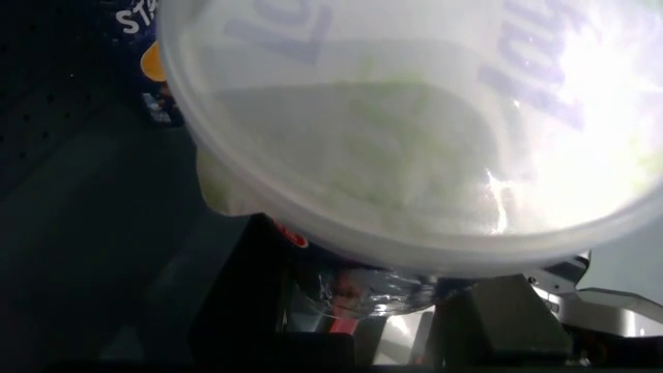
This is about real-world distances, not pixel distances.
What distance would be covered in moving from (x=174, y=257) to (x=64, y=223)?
0.308 feet

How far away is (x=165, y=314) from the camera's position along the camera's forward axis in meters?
0.26

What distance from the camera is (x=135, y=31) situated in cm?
23.3

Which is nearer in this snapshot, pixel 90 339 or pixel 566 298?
pixel 90 339

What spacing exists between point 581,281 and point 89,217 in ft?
1.86

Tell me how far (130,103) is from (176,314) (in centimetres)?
20.9

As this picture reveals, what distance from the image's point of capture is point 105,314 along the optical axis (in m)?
0.25

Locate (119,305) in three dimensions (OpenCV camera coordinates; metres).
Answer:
(-0.156, 0.083, 0.253)

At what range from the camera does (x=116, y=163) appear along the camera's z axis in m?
0.30

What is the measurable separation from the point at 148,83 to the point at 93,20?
0.06m

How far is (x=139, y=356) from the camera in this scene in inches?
9.44

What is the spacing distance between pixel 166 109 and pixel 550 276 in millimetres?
494

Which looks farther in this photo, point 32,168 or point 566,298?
point 566,298

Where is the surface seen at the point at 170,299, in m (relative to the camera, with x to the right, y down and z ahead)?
(-0.121, 0.081, 0.259)

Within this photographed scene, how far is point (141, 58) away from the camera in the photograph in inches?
9.91

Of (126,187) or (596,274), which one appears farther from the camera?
(596,274)

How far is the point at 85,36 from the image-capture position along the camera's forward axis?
291 mm

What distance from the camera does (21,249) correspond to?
262 mm

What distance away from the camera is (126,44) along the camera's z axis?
0.24 m

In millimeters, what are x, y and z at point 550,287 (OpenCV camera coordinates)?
(290, 123, 442)

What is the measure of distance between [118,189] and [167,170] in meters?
0.04
